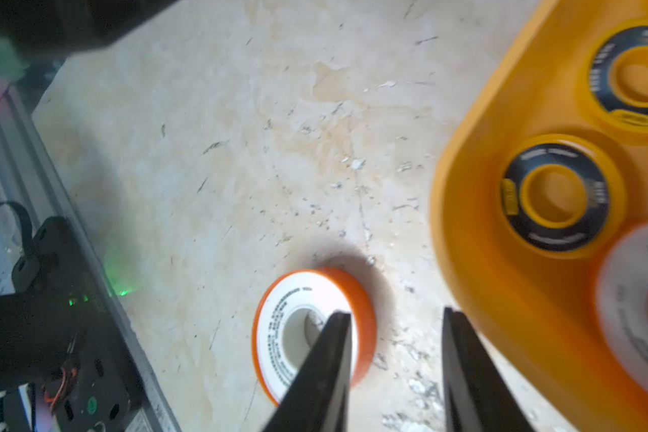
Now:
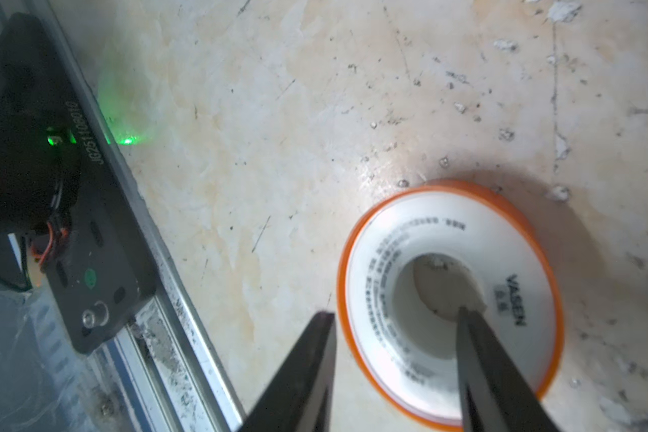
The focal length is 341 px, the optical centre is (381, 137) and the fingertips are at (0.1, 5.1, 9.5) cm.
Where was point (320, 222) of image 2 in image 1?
[251, 315]
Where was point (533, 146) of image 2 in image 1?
[355, 237]
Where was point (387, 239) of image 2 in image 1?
[276, 308]
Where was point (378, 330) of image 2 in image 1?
[276, 367]
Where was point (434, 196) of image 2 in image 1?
[295, 276]
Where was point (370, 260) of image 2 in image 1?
[269, 323]
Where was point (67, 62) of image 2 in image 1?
[83, 245]
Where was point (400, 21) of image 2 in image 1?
[285, 181]
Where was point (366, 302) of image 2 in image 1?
[269, 351]
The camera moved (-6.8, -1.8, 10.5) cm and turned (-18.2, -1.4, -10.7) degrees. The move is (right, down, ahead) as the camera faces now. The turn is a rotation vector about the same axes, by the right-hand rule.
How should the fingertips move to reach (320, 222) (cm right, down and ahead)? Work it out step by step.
Match in image 1: (251, 315)
Lens distortion: small
Without the rotation = (251, 315) rotated by (18.2, 1.4, 10.7) degrees = (254, 170)
Shift in x = 254 - 320 = -66 px
Pixels from centre = 254 - 381 = -127 px
Depth = (focal length * move right - pixels from centre * move ahead) / shift = (341 * (-6.8) - (-127) * 10.5) / (-66) = (-2318.8 - (-1333.5)) / (-66) = -985.3 / (-66) = 14.9 cm
Right of the camera: about -2.7 cm
Down from the camera: about 3.5 cm
From the fingertips = (right, down, depth) - fingertips = (-2.7, 3.5, 14.9) - (0.1, 5.1, 9.5) = (-2.8, -1.6, 5.4) cm
Between the fingers? no
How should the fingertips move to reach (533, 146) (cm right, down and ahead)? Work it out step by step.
Match in image 1: (355, 237)
Lens distortion: small
Without the rotation = (355, 237) rotated by (18.2, 1.4, 10.7) degrees = (357, 121)
Shift in x = 357 - 533 = -176 px
Pixels from centre = 357 - 381 = -24 px
Depth = (focal length * move right - pixels from centre * move ahead) / shift = (341 * (-6.8) - (-24) * 10.5) / (-176) = (-2318.8 - (-252)) / (-176) = -2066.8 / (-176) = 11.7 cm
Right of the camera = (x - centre x) * depth / focal length = (533 - 381) * 11.7 / 341 = 5.2 cm
Down from the camera = (y - centre y) * depth / focal length = (146 - 137) * 11.7 / 341 = 0.3 cm
From the fingertips = (right, down, depth) - fingertips = (5.2, 0.3, 11.7) - (0.1, 5.1, 9.5) = (5.1, -4.8, 2.2) cm
Between the fingers? no
